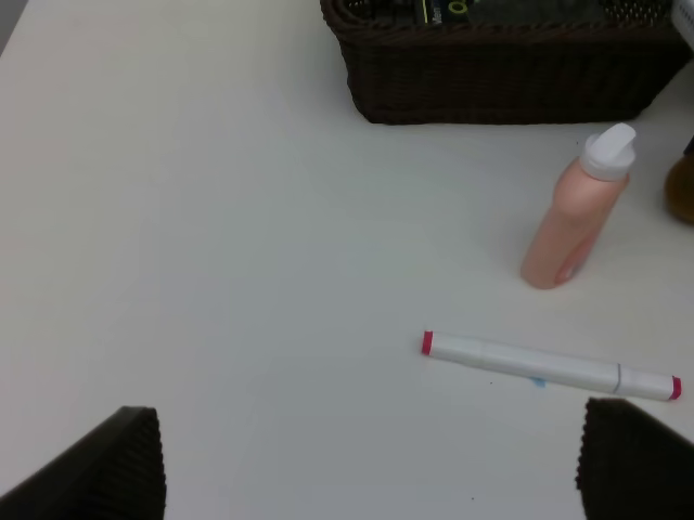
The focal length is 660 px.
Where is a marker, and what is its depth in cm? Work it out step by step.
Position in the image: (548, 366)
Edge pixels: (549, 381), (554, 355)
Size in pixels = sqrt((554 - 549)^2 + (381 - 355)^2) = 26 px
True size ≈ 1.7 cm
Depth = focal length * true size / size in pixels = 660 * 1.7 / 26 = 43.2 cm
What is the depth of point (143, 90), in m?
0.541
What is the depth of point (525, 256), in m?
0.447
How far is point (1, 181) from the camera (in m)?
0.479
